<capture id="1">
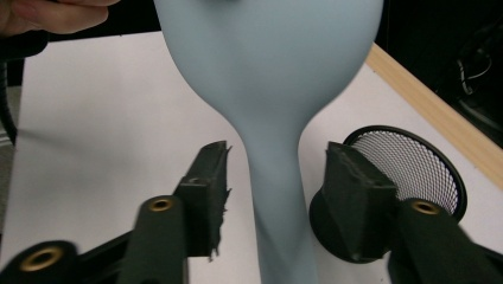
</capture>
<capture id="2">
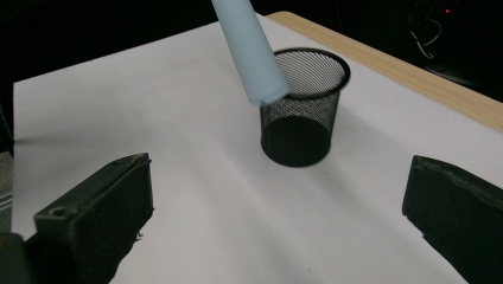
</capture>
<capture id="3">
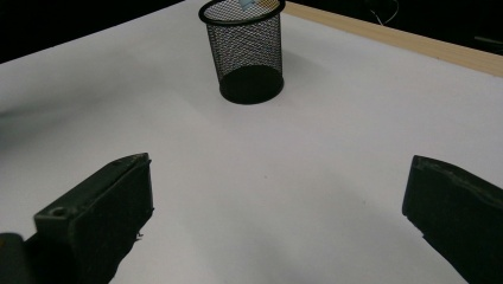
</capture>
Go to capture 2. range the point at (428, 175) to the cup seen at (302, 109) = 161 millimetres
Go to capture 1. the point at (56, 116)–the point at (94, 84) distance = 66 millimetres
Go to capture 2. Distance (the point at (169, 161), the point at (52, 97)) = 273 millimetres
